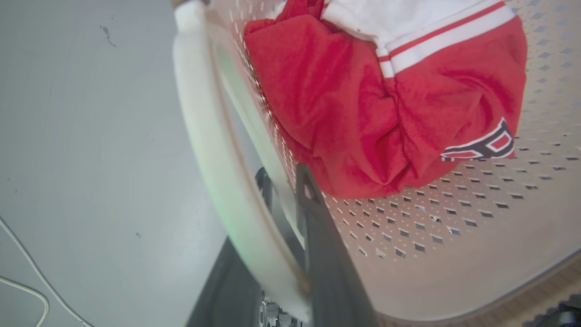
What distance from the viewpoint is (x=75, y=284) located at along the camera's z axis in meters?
0.358
